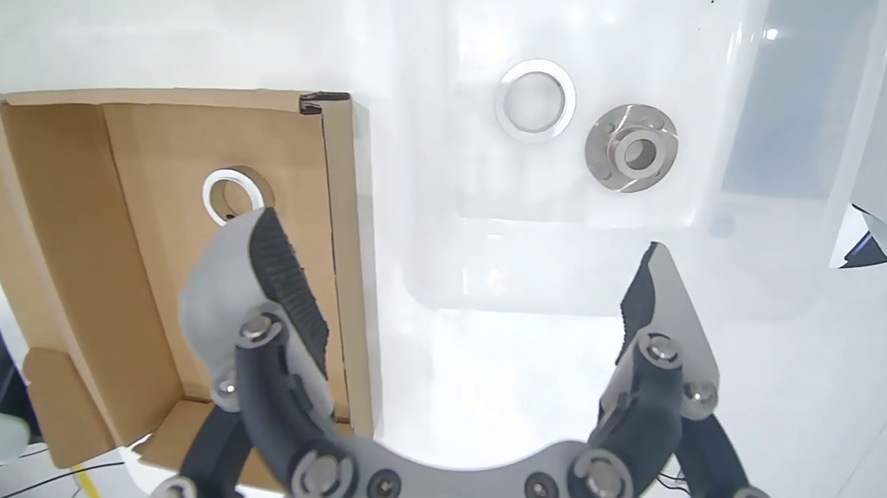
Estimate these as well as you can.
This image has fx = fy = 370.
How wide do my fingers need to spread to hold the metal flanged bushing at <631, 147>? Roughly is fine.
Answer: 6 cm
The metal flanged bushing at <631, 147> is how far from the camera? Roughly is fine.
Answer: Roughly 22 cm.
